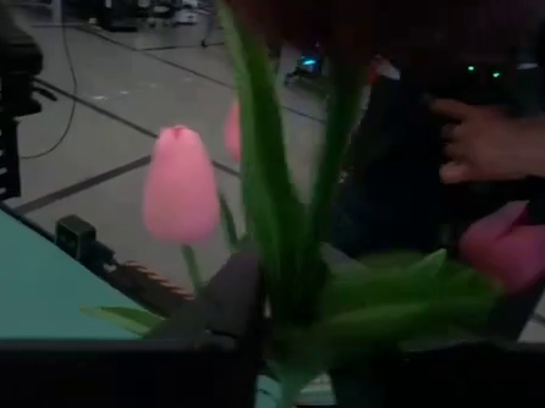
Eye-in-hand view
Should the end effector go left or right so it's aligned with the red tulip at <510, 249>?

right

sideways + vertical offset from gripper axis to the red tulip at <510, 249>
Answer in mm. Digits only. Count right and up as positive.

118, -40

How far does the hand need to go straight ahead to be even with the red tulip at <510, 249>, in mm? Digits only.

80

